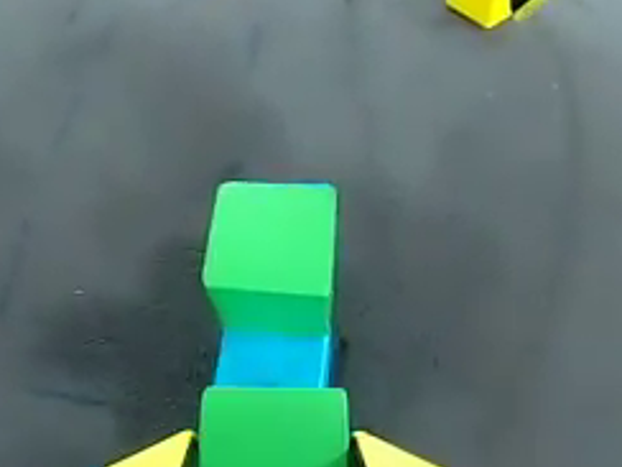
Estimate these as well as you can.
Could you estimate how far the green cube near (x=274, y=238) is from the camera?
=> Roughly 13.2 centimetres from the viewpoint.
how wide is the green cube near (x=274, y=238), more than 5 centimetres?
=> no
